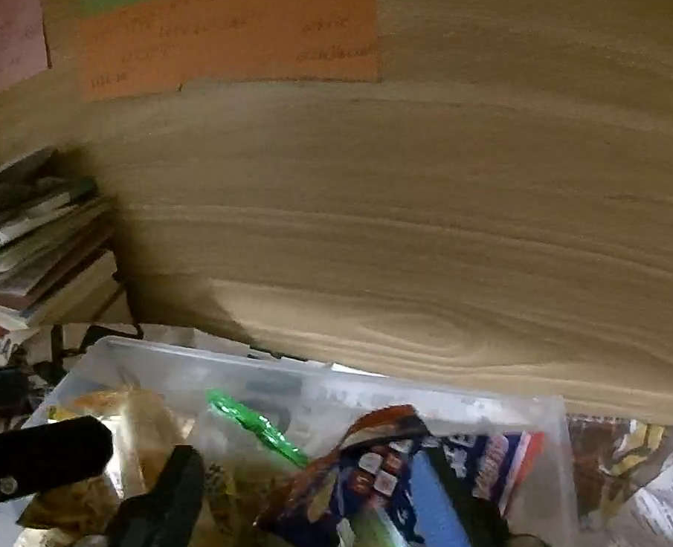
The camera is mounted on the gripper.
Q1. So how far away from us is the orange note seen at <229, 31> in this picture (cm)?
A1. 22.5 centimetres.

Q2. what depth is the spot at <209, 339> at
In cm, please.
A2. 31.2 centimetres.

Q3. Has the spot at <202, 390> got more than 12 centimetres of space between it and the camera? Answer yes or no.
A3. Yes.

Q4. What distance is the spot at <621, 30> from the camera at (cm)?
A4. 16.2 centimetres.

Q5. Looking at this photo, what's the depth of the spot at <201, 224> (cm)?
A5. 29.6 centimetres.

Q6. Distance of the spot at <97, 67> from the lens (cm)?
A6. 25.7 centimetres.

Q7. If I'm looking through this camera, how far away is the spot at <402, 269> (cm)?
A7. 26.6 centimetres.

